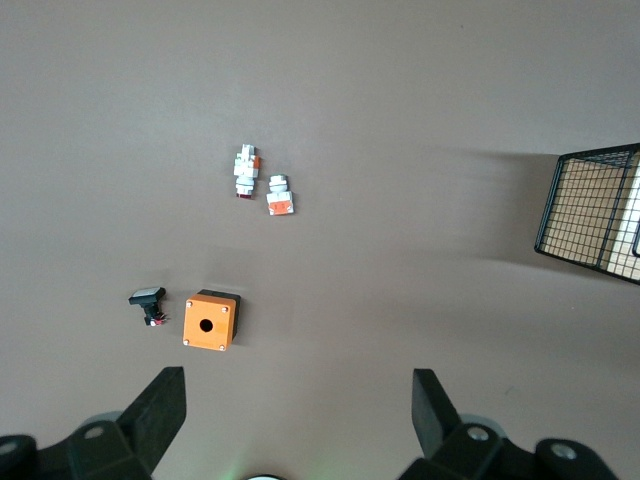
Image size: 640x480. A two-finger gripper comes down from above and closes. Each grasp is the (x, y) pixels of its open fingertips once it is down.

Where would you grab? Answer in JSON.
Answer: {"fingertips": [[264, 195], [298, 193]]}

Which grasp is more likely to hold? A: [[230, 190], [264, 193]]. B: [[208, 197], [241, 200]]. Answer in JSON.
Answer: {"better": "A", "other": "finger_hits_object"}

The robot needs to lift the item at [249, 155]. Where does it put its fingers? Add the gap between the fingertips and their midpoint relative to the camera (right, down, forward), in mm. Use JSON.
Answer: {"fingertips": [[232, 169], [264, 174]], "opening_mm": 53, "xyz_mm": [-121, -118, 630]}

